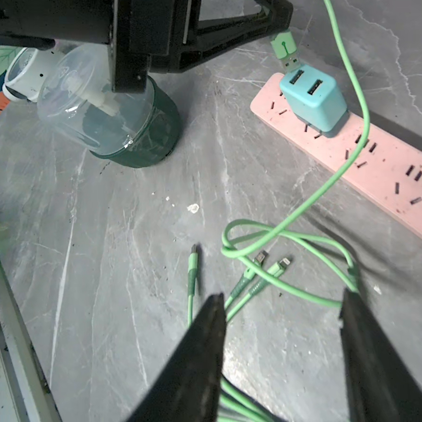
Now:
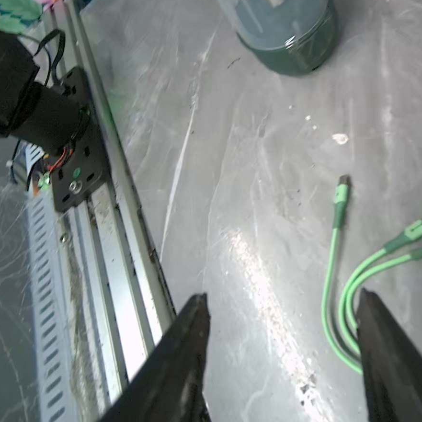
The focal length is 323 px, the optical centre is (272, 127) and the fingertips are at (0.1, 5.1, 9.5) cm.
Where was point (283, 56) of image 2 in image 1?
[129, 154]
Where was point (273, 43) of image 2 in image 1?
[113, 147]
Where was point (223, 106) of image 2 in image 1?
[98, 211]
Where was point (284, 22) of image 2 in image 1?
[113, 129]
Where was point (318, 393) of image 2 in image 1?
out of view
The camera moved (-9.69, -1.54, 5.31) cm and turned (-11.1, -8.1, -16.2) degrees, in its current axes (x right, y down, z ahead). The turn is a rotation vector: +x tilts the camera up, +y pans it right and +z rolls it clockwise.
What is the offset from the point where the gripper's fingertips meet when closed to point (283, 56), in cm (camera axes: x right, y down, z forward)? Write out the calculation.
Match in image 1: (129, 154)
Lens distortion: small
Corrected for the turn = (129, 154) rotated by (11.1, 8.1, 16.2) degrees = (186, 59)
Parallax in x = 186 - 283 = -97 px
Pixels from centre = 186 - 272 = -86 px
Depth = (focal length * move right - pixels from centre * move ahead) / parallax = (323 * (-9.69) - (-86) * 5.31) / (-97) = (-3129.87 - (-456.66)) / (-97) = -2673.21 / (-97) = 27.6 cm
Right of the camera ≈ 1.0 cm
Down from the camera ≈ -5.6 cm
From the fingertips = (right, down, depth) - fingertips = (1.0, -5.6, 27.6) - (0.1, 5.1, 9.5) = (0.9, -10.7, 18.1) cm
Would the fingertips close on that exact spot? no
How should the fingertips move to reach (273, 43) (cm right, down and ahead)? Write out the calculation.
Match in image 1: (113, 147)
Lens distortion: small
Corrected for the turn = (113, 147) rotated by (11.1, 8.1, 16.2) degrees = (173, 48)
Parallax in x = 173 - 273 = -100 px
Pixels from centre = 173 - 272 = -99 px
Depth = (focal length * move right - pixels from centre * move ahead) / parallax = (323 * (-9.69) - (-99) * 5.31) / (-100) = (-3129.87 - (-525.69)) / (-100) = -2604.18 / (-100) = 26.0 cm
Right of the camera ≈ 0.1 cm
Down from the camera ≈ -6.3 cm
From the fingertips = (right, down, depth) - fingertips = (0.1, -6.3, 26.0) - (0.1, 5.1, 9.5) = (0.0, -11.4, 16.5) cm
Would the fingertips close on that exact spot? no
